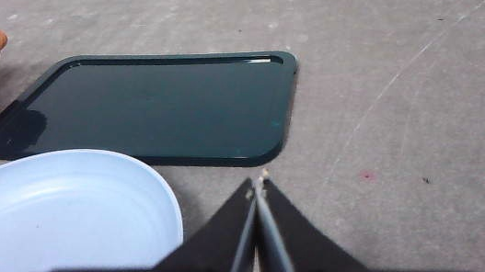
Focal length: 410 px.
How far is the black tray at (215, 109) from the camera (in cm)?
38.5
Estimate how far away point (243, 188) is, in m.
0.120
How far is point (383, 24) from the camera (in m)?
0.459
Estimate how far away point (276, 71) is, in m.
0.397
